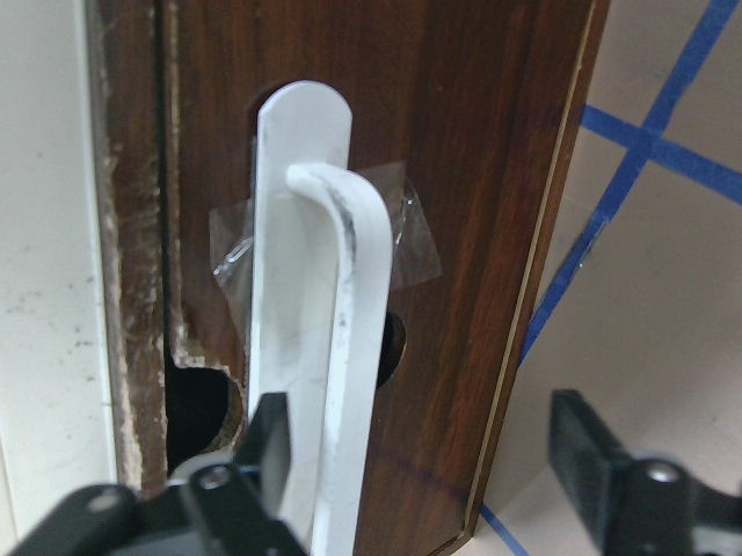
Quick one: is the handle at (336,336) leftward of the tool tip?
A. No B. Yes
B
